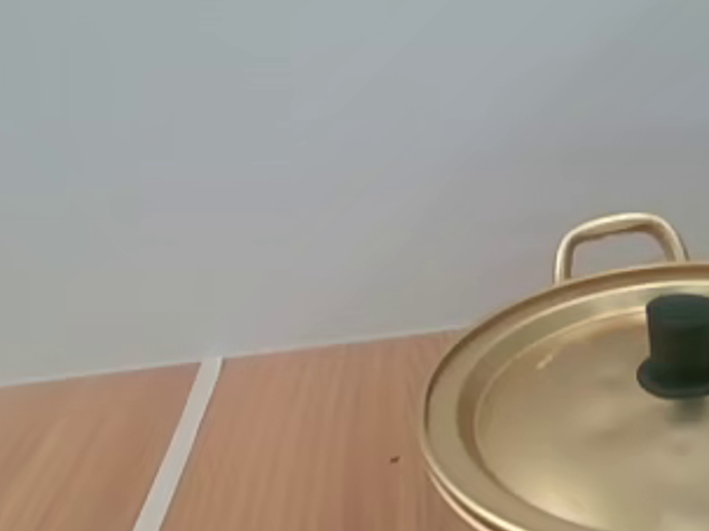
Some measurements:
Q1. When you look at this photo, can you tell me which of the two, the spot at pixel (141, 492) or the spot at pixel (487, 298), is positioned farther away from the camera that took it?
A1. The spot at pixel (487, 298)

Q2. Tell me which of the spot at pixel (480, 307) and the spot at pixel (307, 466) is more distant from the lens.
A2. The spot at pixel (480, 307)

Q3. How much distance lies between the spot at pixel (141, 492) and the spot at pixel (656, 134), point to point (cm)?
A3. 29.6cm

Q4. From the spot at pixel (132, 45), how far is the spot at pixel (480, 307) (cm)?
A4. 21.4cm

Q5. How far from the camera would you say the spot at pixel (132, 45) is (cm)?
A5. 45.1cm

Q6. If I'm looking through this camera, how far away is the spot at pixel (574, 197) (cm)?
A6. 46.1cm

